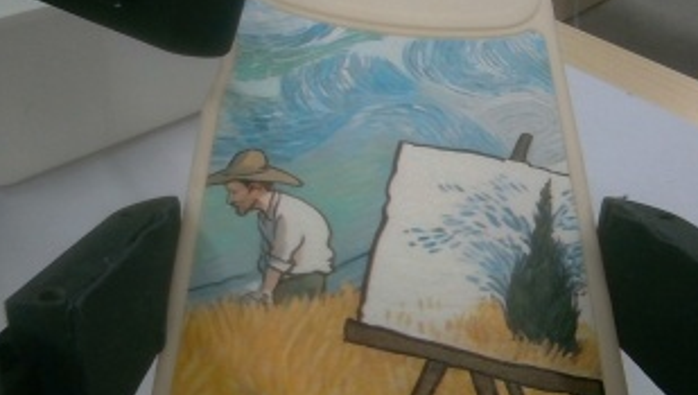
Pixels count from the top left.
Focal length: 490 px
the depth at the surface at x=10, y=98?
A. 9.5 inches
B. 16.5 inches
Answer:
A.
If you stretched a string from the surface at x=233, y=391 straight to the surface at x=10, y=98, how long would it be?
A. 9.5 inches
B. 5.0 inches
C. 1.3 inches
D. 2.6 inches
Answer:
A.
How far from the surface at x=245, y=197 is the surface at x=136, y=335? [inches]
Answer:
1.0 inches
How far off is the surface at x=638, y=235 from whoever took this picture?
A. 1.4 inches
B. 3.1 inches
C. 6.7 inches
Answer:
B.
what is distance of the surface at x=245, y=197 to the camera
A. 8.3 inches
B. 3.2 inches
C. 5.1 inches
D. 13.3 inches
Answer:
B.
